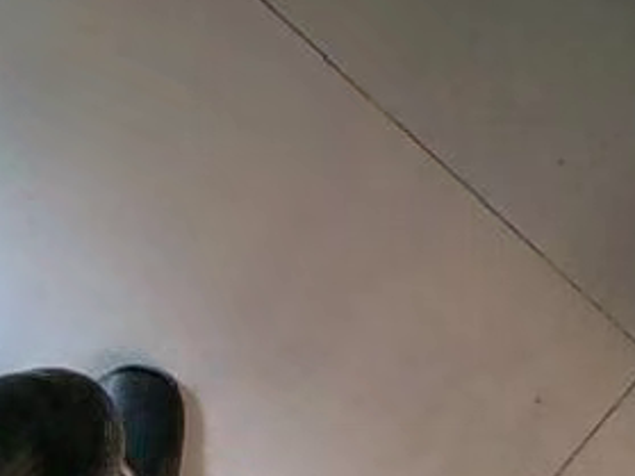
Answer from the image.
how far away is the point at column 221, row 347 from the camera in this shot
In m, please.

About 0.632 m

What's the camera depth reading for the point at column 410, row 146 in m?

About 0.647 m

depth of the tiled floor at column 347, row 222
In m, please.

About 0.640 m

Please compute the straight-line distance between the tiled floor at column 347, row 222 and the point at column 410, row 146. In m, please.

About 0.069 m

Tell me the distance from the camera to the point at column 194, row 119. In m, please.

About 0.637 m

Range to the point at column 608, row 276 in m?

About 0.652 m

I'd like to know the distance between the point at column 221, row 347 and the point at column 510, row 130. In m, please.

About 0.252 m

